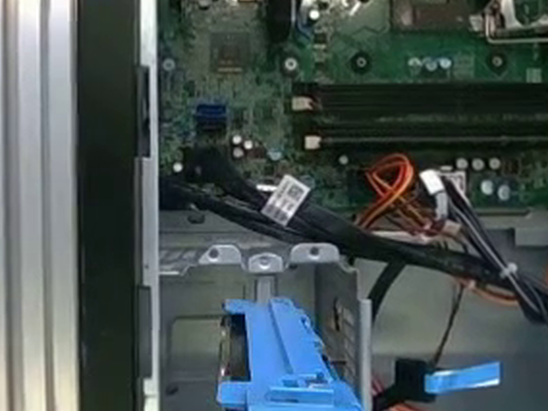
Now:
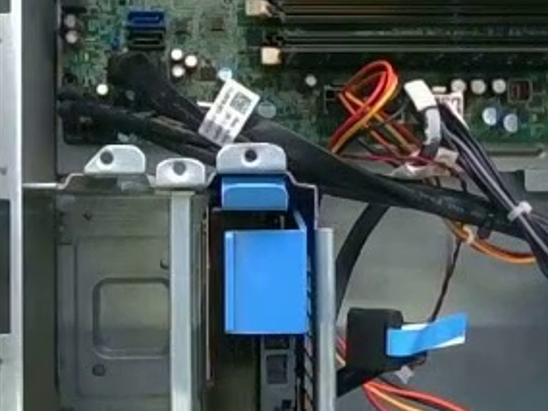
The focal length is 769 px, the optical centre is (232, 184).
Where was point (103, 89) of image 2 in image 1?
[178, 167]
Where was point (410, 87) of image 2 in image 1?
[424, 176]
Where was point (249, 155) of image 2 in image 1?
[313, 251]
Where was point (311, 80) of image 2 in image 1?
[344, 159]
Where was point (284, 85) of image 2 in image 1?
[321, 162]
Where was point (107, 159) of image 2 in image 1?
[214, 254]
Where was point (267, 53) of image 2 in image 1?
[309, 140]
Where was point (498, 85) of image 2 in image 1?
[494, 163]
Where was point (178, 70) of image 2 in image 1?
[238, 152]
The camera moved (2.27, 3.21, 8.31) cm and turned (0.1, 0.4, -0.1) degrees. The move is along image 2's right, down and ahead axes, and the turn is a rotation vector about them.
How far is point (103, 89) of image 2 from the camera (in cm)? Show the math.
Match in image 1: (178, 167)
Lens distortion: small
Without the rotation = (178, 167) rotated by (-0.1, -0.4, 0.1) degrees = (173, 168)
Parallax in y = 168 - 89 = 79 px
Pixels from centre = 168 - 184 = -16 px
Depth = (focal length * move down - pixels from centre * move ahead) / parallax = (769 * 3.21 - (-16) * 8.31) / 79 = (2468.49 - (-132.96)) / 79 = 2601.45 / 79 = 32.9 cm
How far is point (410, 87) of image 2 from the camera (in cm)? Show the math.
Match in image 1: (424, 176)
Lens distortion: small
Without the rotation = (424, 176) rotated by (-0.1, -0.4, 0.1) degrees = (418, 178)
Parallax in y = 178 - 87 = 91 px
Pixels from centre = 178 - 184 = -6 px
Depth = (focal length * move down - pixels from centre * move ahead) / parallax = (769 * 3.21 - (-6) * 8.31) / 91 = (2468.49 - (-49.86)) / 91 = 2518.35 / 91 = 27.7 cm
